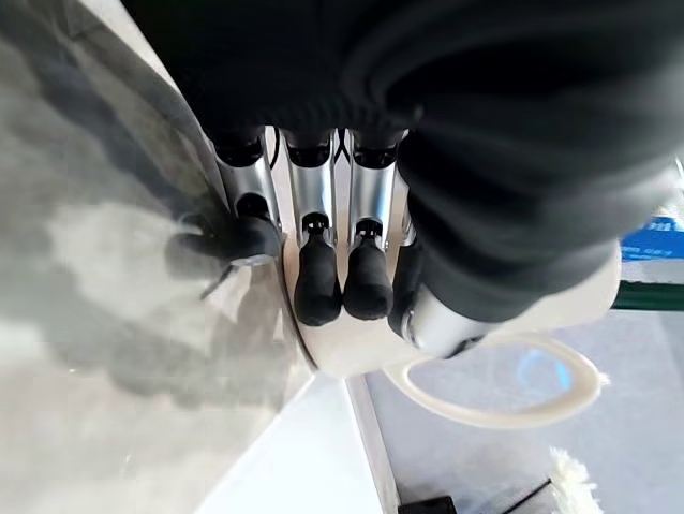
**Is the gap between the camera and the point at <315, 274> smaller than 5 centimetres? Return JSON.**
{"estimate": false}

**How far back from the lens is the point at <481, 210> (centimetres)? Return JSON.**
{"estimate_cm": 6.0}

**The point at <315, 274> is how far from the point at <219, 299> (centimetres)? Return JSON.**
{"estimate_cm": 3.6}

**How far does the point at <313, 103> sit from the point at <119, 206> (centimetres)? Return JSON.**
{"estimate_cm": 4.2}

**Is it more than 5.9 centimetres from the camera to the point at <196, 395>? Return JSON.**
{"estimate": true}

